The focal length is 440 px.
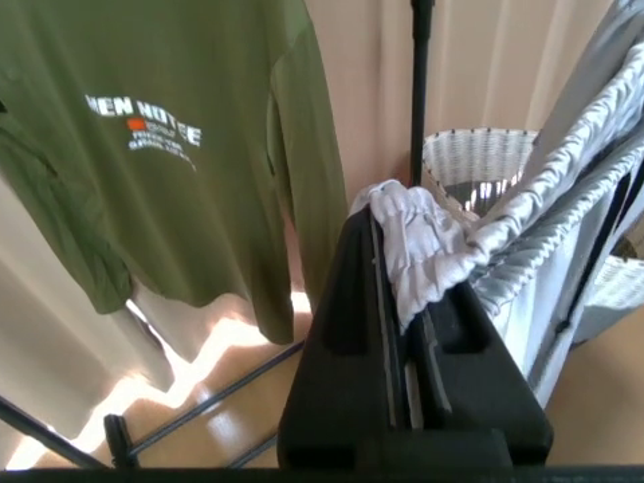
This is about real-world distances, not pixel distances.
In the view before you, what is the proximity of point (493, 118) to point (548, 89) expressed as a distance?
0.692 feet

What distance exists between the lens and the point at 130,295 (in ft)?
2.565

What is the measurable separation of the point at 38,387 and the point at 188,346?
0.947 feet

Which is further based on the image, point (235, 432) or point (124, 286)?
point (235, 432)

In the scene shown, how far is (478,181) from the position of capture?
3.228ft

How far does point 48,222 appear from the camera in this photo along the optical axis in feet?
2.053

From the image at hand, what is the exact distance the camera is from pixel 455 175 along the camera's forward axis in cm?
96.0

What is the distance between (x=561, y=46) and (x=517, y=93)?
0.160 m

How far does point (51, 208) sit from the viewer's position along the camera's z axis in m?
0.620

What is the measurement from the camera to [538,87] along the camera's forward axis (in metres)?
1.128

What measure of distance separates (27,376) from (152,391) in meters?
0.277

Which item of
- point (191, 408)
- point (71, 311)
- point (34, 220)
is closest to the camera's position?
point (34, 220)

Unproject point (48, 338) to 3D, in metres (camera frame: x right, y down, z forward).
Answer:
(-0.494, 0.177, 0.825)

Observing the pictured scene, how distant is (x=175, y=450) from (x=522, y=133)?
1.011 meters

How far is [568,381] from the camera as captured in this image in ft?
3.305

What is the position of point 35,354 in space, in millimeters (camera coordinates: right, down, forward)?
(-522, 208, 831)

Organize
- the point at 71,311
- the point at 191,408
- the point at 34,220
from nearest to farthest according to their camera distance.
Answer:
1. the point at 34,220
2. the point at 71,311
3. the point at 191,408

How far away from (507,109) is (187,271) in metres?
0.908

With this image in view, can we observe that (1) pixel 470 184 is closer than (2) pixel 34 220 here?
No

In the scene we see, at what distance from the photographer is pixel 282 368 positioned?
1085mm

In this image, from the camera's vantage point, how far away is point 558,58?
1098mm

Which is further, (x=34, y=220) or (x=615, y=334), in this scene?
(x=615, y=334)

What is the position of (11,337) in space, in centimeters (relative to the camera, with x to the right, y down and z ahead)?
(-52.9, 16.4, 78.0)
